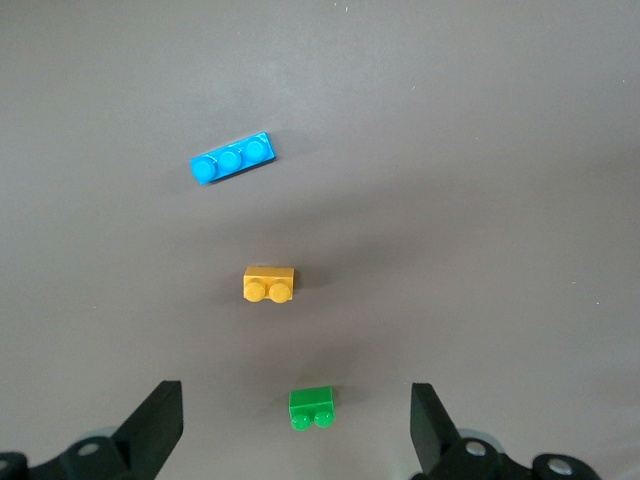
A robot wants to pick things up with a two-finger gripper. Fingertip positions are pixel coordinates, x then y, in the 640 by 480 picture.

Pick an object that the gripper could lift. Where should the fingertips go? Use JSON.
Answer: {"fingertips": [[227, 137], [243, 177]]}

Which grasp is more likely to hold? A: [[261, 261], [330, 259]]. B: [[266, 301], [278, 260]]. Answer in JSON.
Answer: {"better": "B", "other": "misses"}

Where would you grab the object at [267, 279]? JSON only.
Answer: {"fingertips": [[240, 269], [298, 290]]}

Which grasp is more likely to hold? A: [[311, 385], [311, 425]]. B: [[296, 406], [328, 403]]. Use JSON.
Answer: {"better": "A", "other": "too_narrow"}

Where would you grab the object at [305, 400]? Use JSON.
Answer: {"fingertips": [[284, 410], [340, 399]]}

